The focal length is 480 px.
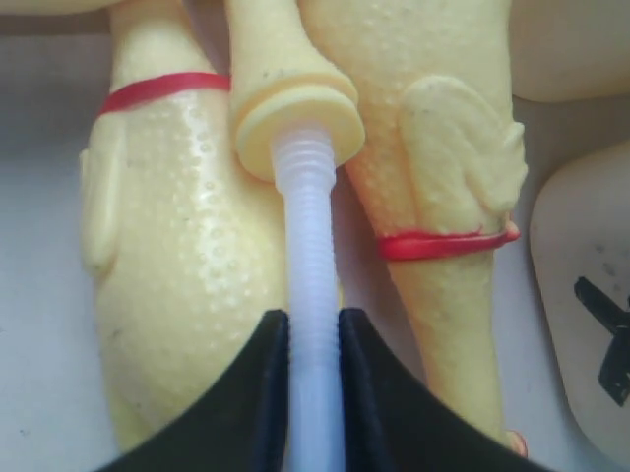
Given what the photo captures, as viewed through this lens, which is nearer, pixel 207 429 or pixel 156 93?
pixel 207 429

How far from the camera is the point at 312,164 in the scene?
13.7 centimetres

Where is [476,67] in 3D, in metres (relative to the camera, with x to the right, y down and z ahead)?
(0.053, -0.048, 0.159)

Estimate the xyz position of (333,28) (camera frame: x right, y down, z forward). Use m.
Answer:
(0.007, -0.063, 0.163)

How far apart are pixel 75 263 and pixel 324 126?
0.119 metres

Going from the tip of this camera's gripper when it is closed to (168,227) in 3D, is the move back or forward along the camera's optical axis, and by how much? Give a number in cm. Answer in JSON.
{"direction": "forward", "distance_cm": 3.1}

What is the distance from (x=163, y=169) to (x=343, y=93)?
0.207 ft

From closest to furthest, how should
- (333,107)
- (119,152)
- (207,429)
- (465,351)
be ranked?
(207,429) → (333,107) → (119,152) → (465,351)

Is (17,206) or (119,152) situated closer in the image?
(119,152)

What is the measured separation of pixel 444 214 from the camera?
16.6cm

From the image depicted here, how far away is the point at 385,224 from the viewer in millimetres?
181

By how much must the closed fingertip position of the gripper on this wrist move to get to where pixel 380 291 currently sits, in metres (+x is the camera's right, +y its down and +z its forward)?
(0.032, 0.004, 0.108)

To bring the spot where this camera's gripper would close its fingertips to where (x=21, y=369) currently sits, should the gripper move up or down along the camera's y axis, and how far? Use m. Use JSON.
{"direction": "down", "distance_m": 0.026}

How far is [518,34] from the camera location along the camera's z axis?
0.227 meters

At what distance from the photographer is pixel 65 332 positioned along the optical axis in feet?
0.622

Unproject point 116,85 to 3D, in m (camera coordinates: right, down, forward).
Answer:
(-0.070, -0.046, 0.174)

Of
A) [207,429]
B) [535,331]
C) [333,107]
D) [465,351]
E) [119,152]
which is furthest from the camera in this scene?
[535,331]

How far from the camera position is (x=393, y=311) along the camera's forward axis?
229 mm

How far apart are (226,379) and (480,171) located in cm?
11.4

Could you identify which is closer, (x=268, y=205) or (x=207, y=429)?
(x=207, y=429)

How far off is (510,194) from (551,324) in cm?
10.8

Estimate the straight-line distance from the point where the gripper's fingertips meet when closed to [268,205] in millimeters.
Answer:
55

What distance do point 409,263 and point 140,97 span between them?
11.1 centimetres

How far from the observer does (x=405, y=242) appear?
175 millimetres

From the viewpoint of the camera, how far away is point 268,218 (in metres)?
0.158

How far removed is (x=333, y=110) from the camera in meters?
0.141

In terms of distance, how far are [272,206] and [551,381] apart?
0.182 meters
